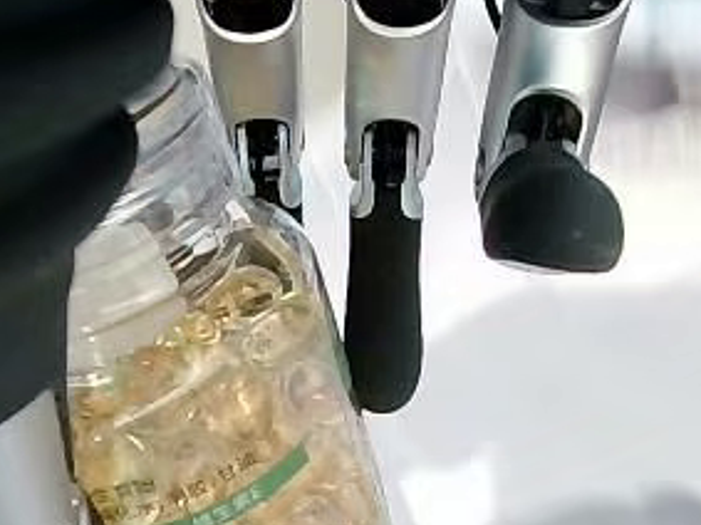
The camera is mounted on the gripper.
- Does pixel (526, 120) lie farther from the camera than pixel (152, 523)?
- yes
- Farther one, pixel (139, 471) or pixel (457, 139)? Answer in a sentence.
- Pixel (457, 139) is farther.
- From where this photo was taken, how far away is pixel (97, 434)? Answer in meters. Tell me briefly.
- Somewhere near 0.092m.
